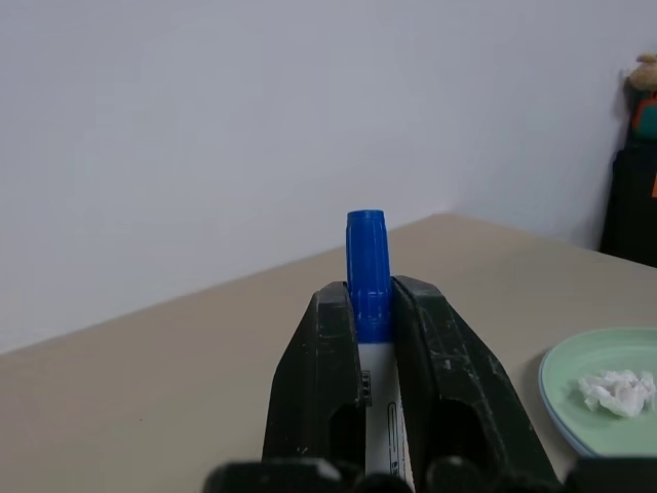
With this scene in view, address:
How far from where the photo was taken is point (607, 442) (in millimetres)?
309

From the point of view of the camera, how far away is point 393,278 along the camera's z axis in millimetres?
100

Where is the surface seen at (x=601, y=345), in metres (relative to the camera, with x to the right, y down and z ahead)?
(0.275, 0.100, 0.407)

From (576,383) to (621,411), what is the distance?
4.1cm

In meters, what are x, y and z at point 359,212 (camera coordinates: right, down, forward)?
(0.007, -0.009, 0.099)

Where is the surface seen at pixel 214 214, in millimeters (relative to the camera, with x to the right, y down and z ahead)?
(-171, -50, 600)

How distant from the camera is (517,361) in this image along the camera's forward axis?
0.408 metres

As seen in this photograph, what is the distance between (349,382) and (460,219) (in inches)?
30.68

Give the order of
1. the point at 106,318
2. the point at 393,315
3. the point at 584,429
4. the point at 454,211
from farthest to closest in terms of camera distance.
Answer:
the point at 454,211, the point at 106,318, the point at 584,429, the point at 393,315

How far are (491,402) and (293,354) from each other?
33mm

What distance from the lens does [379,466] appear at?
89 millimetres

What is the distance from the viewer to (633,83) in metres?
0.942

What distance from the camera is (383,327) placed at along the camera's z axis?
92 mm

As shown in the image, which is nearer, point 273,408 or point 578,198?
point 273,408

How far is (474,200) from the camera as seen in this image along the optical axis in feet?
2.847

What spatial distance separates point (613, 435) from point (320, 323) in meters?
0.352

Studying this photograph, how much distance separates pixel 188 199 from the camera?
57.5cm

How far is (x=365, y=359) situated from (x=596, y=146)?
3.823 ft

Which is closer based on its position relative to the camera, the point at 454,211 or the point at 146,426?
the point at 146,426

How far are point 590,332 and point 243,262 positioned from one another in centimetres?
47.5

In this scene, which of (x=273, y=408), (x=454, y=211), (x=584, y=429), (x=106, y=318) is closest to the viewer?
(x=273, y=408)

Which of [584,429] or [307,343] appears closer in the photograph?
[307,343]

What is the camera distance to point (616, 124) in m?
1.019
